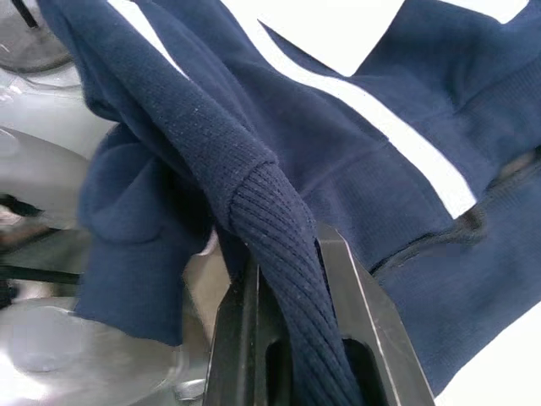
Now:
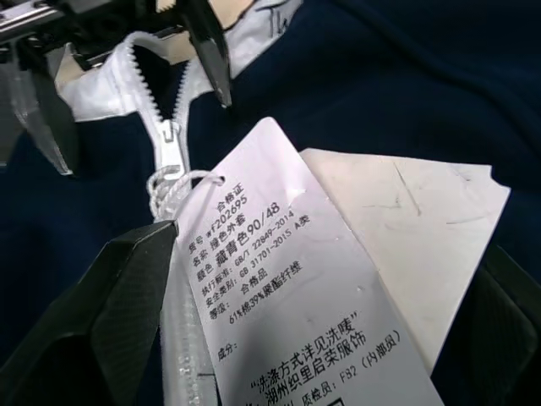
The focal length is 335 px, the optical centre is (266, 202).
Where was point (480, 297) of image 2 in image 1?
on the gripper
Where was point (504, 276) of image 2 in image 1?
on the gripper
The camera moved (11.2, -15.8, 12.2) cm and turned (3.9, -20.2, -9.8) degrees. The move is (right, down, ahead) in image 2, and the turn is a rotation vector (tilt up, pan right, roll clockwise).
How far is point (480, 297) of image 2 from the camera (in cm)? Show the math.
Same point in image 1: it moves with the camera, so can't triangulate
Estimated depth ≈ 6.7 cm
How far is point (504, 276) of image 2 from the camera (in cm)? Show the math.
Same point in image 1: it moves with the camera, so can't triangulate
Estimated depth ≈ 6.5 cm
